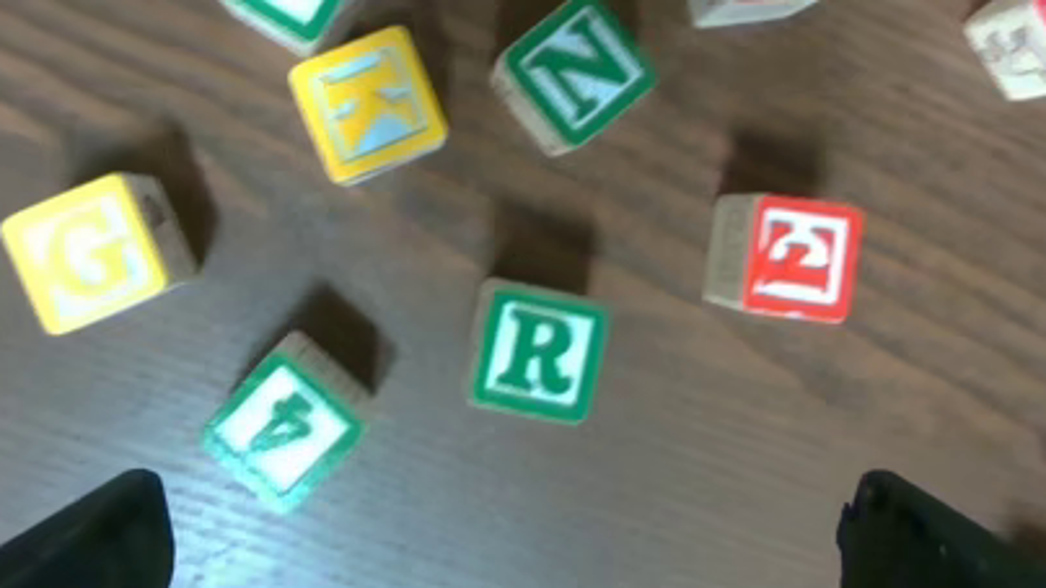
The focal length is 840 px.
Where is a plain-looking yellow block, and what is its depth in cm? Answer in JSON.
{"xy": [94, 244], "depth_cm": 19.8}
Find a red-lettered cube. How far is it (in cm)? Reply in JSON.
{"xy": [785, 244], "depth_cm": 21.5}
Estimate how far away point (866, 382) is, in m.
0.250
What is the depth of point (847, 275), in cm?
21.7
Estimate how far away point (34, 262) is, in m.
0.196
